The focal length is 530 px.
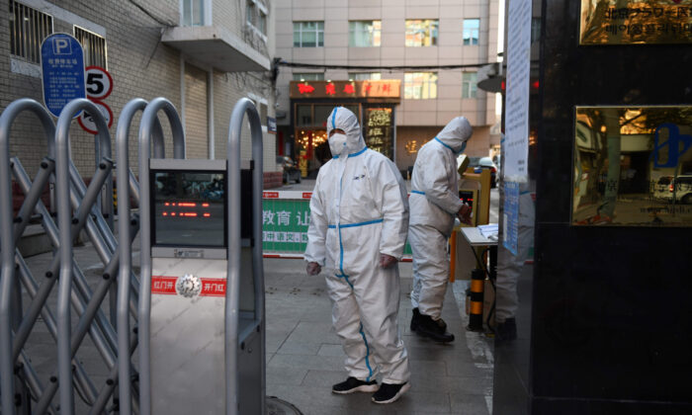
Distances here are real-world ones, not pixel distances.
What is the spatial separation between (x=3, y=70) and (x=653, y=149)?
936 cm

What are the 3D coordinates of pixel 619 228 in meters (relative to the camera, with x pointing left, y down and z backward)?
(-1.20, 0.09, -2.35)

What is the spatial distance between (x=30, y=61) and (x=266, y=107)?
13.5m

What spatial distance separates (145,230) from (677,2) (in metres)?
2.59

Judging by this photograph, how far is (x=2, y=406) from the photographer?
2912 millimetres

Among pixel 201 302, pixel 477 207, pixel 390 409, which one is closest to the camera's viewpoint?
pixel 201 302

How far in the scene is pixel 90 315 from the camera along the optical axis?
9.34 ft

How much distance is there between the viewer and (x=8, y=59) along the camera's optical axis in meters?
8.55

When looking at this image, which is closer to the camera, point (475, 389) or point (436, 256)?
point (475, 389)

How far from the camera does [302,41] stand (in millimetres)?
36938

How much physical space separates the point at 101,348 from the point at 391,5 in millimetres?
35913

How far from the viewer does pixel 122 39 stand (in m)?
11.8

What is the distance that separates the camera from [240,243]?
2594mm

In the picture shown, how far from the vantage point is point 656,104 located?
2.28m

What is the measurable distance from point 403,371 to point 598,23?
2.54 meters

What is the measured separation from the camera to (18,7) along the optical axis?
877cm

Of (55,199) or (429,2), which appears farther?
(429,2)

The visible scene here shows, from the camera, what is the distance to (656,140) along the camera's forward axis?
2.27m

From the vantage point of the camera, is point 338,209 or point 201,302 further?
point 338,209

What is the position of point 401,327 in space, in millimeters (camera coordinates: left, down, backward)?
(-580, 1247, -5543)

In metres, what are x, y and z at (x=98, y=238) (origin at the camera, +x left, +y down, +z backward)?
(1.37, 0.17, -2.95)

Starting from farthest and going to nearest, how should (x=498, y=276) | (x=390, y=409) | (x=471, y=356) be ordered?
(x=471, y=356) → (x=390, y=409) → (x=498, y=276)

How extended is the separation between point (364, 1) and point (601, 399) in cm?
3652
